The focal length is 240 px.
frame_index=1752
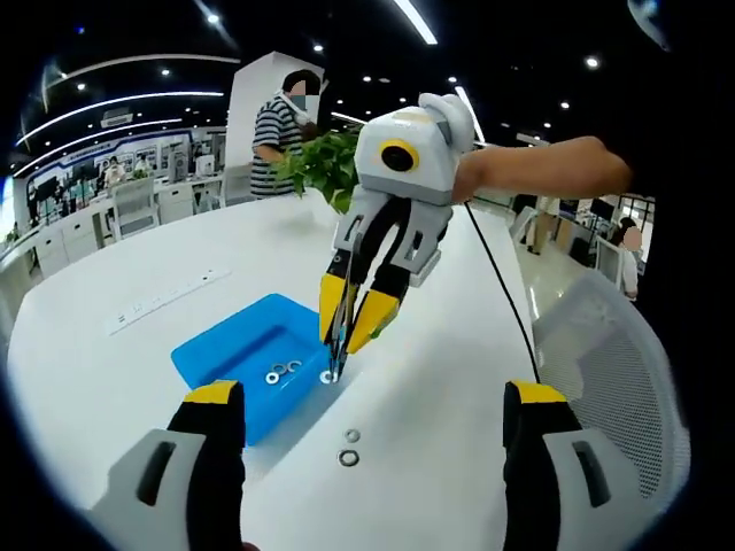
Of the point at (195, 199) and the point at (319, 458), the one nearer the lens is the point at (319, 458).
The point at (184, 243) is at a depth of 540 mm.
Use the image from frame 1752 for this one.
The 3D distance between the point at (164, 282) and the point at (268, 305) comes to 294 mm.
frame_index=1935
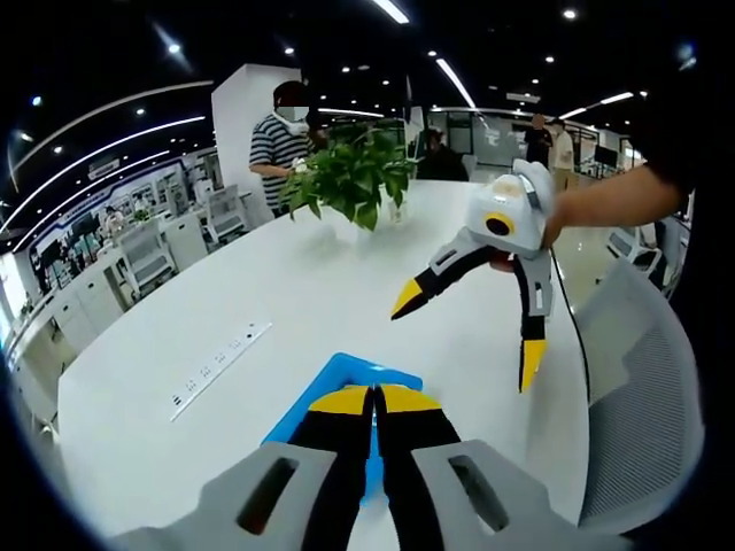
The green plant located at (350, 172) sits 578 mm from the camera.
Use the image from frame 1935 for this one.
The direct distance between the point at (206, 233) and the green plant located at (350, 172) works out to 2327 mm.
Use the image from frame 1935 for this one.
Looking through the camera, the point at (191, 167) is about 3578 mm away.
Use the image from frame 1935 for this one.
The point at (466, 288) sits 491 mm from the camera.
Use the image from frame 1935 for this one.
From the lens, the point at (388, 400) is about 91 mm away.
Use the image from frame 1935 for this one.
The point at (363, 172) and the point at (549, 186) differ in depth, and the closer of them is the point at (549, 186).
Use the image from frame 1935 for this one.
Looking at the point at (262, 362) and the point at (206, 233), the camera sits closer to the point at (262, 362).
